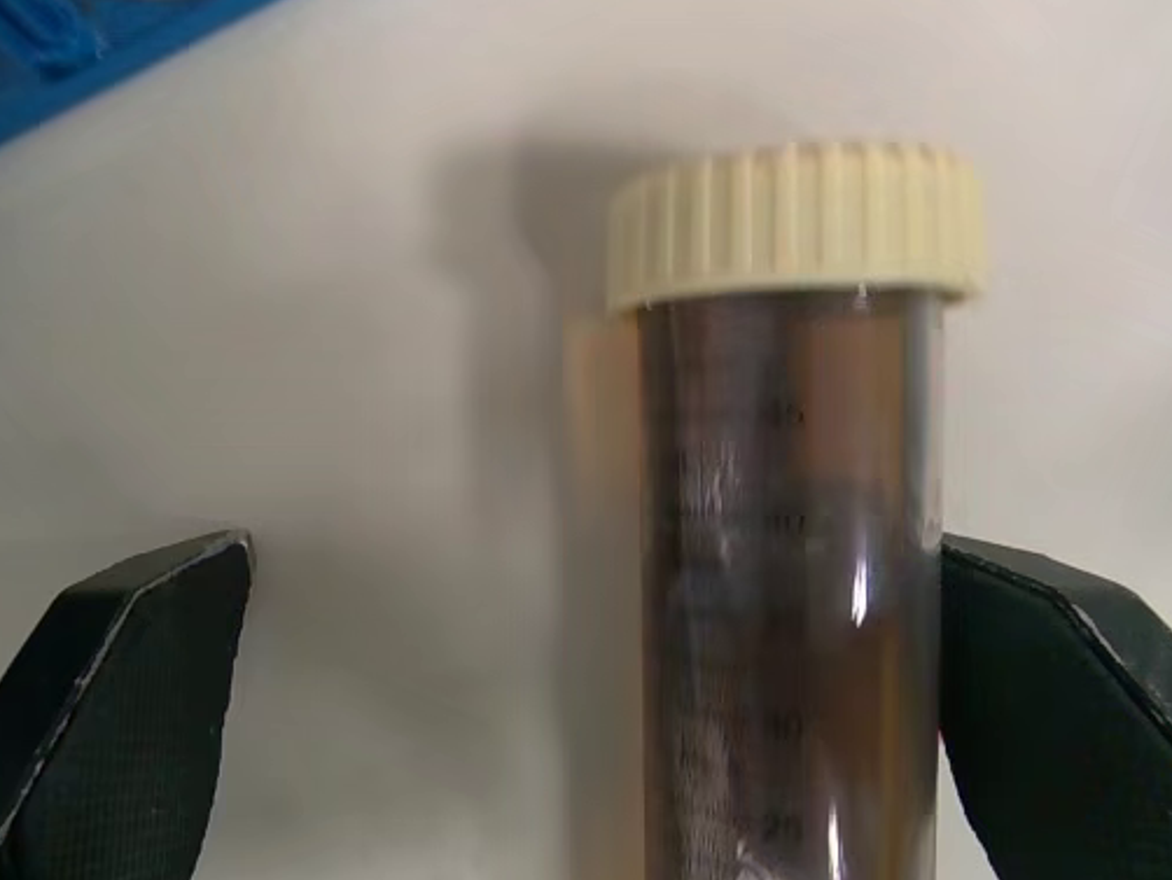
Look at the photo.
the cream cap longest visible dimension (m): 0.03
